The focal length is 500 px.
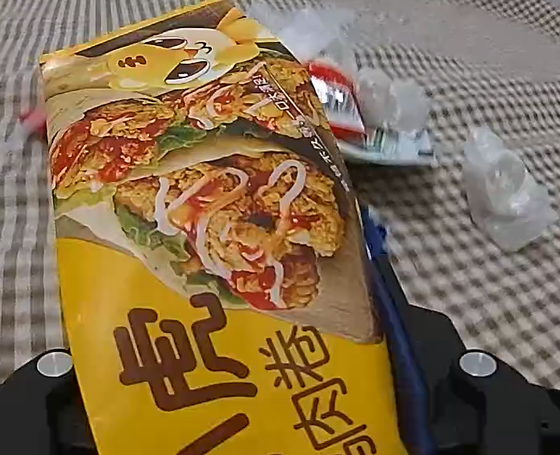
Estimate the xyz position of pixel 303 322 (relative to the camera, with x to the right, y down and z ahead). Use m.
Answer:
(0.004, 0.016, 0.083)

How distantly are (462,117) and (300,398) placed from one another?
0.361 metres

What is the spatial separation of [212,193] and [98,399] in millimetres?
43

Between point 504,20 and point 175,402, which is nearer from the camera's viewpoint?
point 175,402

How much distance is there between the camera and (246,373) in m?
0.078

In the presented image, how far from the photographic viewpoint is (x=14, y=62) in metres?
0.378

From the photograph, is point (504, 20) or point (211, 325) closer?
point (211, 325)

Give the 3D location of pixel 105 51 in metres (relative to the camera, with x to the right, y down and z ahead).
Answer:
(-0.045, -0.044, 0.115)

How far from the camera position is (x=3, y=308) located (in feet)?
0.611

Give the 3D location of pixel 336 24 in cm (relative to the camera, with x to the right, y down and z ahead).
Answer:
(3.9, -13.7, 31.6)

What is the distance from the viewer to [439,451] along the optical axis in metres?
0.072

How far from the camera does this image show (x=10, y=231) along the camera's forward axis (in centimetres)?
22.5

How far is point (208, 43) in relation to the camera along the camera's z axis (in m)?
0.115

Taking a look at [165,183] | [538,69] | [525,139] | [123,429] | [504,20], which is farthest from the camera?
[504,20]

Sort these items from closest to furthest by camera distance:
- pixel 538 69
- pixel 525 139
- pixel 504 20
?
pixel 525 139, pixel 538 69, pixel 504 20

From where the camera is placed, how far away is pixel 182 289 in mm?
83

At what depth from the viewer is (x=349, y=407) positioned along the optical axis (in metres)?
0.078

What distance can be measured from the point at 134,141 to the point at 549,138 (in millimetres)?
394

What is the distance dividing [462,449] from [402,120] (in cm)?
29.0

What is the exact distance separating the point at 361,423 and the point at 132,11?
21.78 inches

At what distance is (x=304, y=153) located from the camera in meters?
0.101

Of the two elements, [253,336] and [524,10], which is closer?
[253,336]

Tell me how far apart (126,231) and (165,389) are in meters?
0.029
